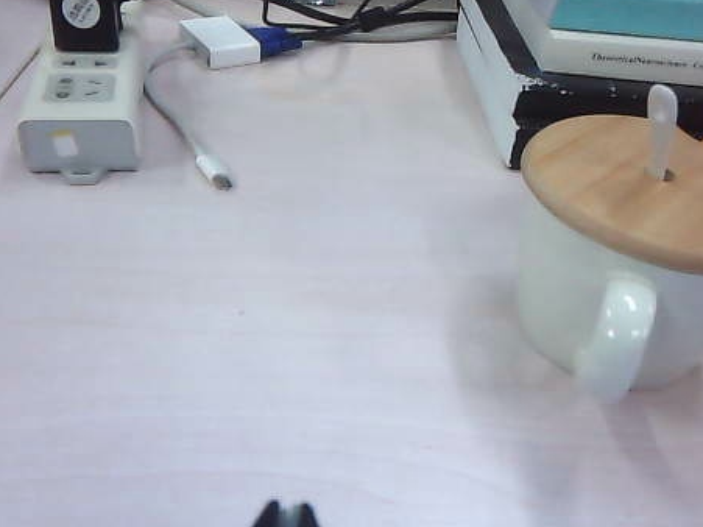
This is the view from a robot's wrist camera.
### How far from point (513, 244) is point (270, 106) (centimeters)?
Approximately 19.0 centimetres.

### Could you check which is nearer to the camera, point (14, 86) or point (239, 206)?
That would be point (239, 206).

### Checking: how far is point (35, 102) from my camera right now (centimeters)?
Roughly 36.6 centimetres from the viewpoint.

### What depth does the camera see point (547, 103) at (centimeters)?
41.3 centimetres.

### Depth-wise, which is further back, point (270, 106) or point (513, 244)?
Point (270, 106) is further away.

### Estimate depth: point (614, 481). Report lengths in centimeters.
About 25.9 centimetres from the camera.

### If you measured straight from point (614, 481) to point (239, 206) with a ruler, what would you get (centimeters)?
About 21.8 centimetres, straight-line.

